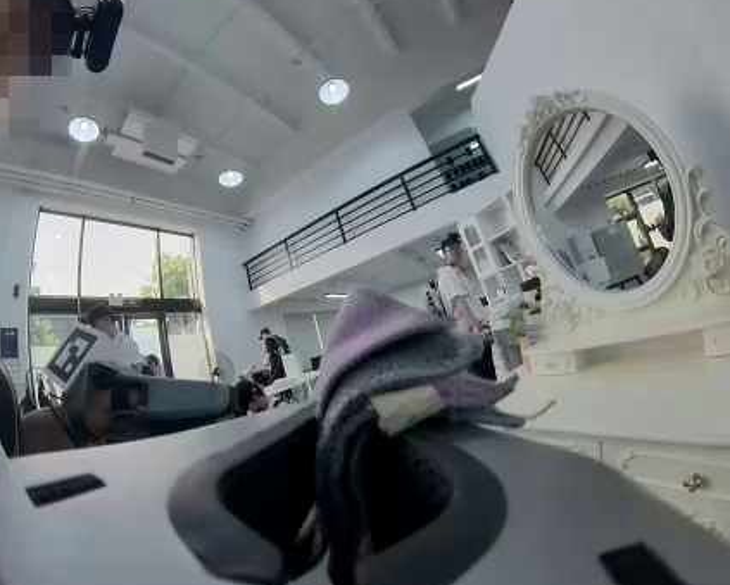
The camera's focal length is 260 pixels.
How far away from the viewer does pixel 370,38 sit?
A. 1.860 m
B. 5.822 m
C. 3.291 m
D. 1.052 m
C.
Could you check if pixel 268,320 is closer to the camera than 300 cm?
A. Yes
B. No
B.
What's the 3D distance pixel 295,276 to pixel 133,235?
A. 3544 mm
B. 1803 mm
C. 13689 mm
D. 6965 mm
A.
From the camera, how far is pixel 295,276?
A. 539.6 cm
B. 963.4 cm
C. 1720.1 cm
A.
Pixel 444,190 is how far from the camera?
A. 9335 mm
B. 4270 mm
B.
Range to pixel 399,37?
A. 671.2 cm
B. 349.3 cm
B.
